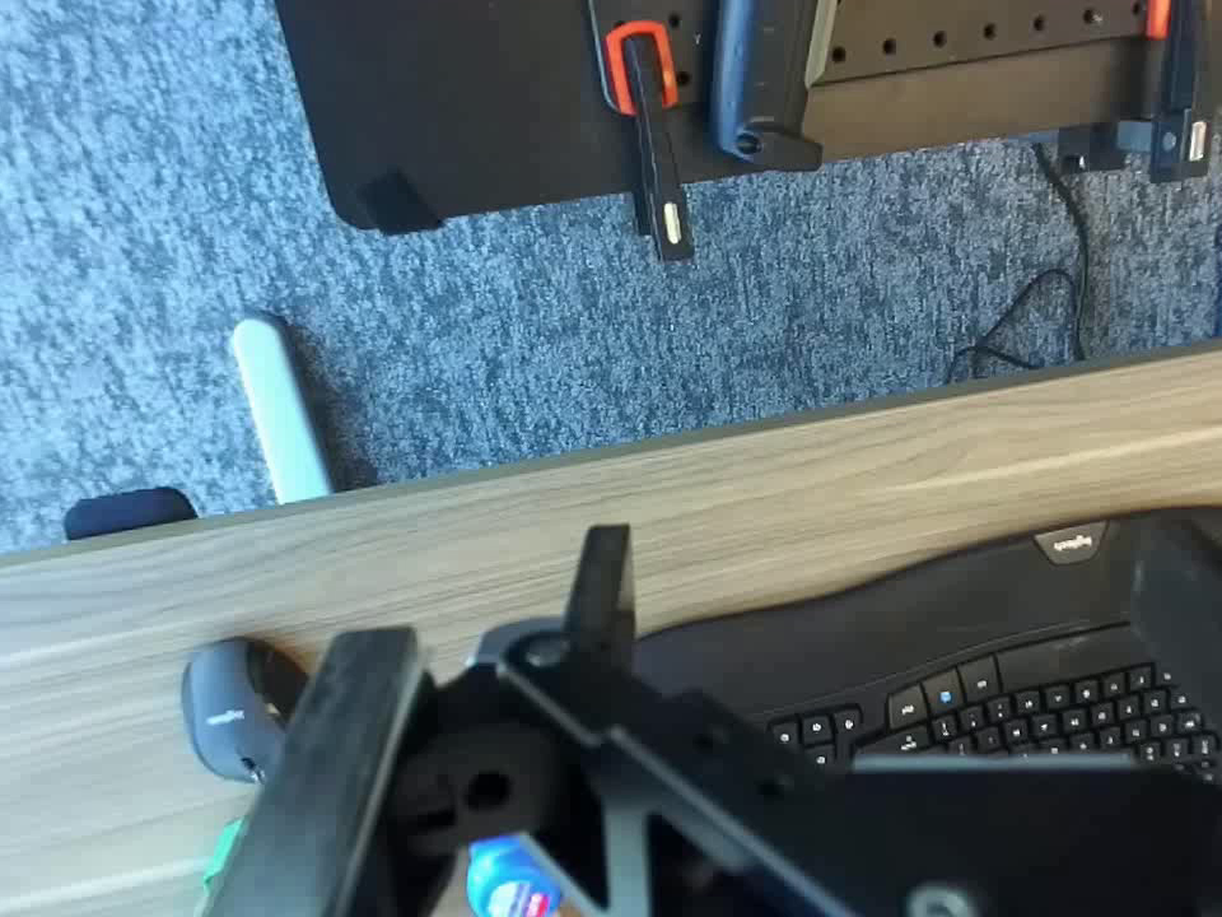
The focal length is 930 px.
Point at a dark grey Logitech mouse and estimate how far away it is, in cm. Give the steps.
Location: (245, 679)
Edges: (212, 770), (258, 641)
Apparent size = sqrt((258 - 212)^2 + (770 - 641)^2) = 137 px
True size: about 7.8 cm
Distance = focal length * true size / apparent size = 930 * 7.8 / 137 = 52.9 cm
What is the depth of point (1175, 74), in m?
0.475
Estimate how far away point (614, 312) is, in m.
1.240
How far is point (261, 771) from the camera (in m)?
0.539
